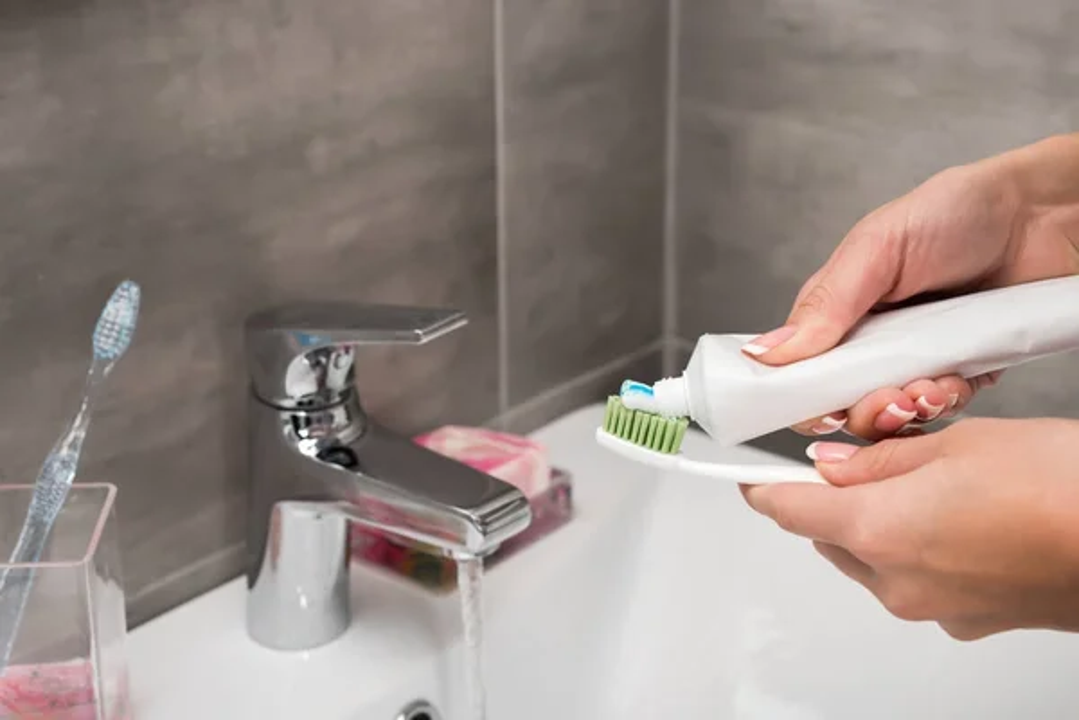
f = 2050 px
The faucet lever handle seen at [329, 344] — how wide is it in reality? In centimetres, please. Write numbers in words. four centimetres
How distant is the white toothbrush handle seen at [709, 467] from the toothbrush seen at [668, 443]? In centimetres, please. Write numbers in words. two centimetres
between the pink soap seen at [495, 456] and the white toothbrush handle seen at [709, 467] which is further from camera the pink soap
